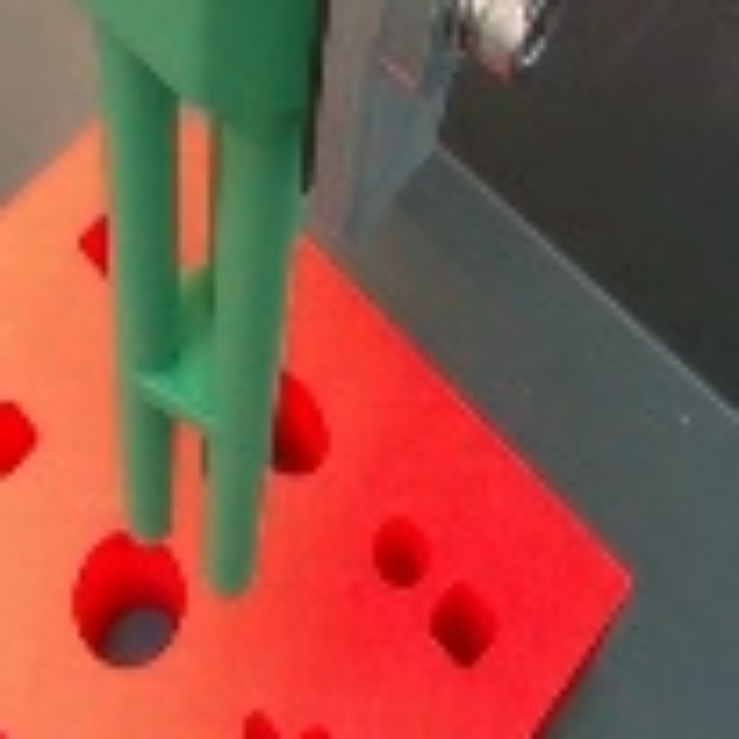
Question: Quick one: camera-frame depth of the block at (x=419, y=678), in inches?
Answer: 13.8 in

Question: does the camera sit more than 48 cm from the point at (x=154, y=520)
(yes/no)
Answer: No

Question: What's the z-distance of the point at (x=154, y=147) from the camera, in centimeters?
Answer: 15.9 cm

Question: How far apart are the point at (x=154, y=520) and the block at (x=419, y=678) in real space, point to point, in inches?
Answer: 5.6 in

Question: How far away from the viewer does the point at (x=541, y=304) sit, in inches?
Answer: 18.3 in

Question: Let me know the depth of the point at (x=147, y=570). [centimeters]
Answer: 37.1 cm

